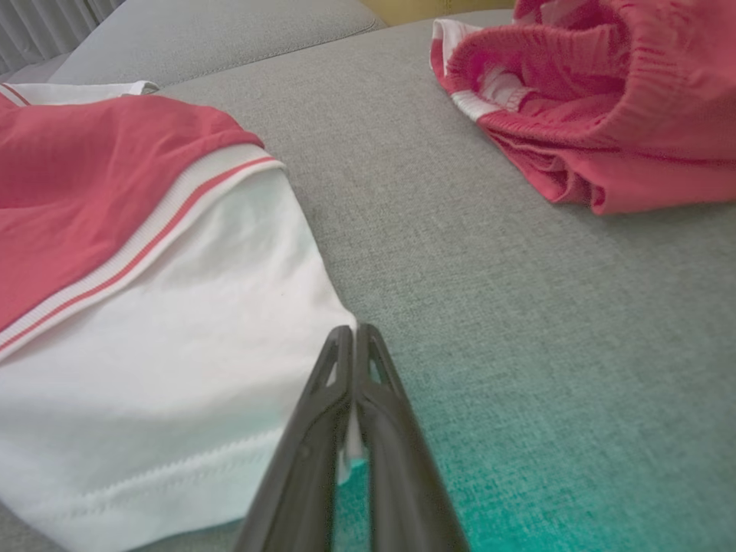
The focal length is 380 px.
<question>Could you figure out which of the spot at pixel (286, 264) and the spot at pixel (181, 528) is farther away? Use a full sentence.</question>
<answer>In this photo, of the spot at pixel (286, 264) and the spot at pixel (181, 528), the more distant one is the spot at pixel (286, 264).</answer>
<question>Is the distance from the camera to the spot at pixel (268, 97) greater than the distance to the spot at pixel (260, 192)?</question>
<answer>Yes.</answer>
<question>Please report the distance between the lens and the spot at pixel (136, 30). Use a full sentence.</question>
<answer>The spot at pixel (136, 30) sits 0.616 m from the camera.</answer>
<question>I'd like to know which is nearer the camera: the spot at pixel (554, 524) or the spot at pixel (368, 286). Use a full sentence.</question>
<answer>Between the spot at pixel (554, 524) and the spot at pixel (368, 286), the one that comes first in depth is the spot at pixel (554, 524).</answer>
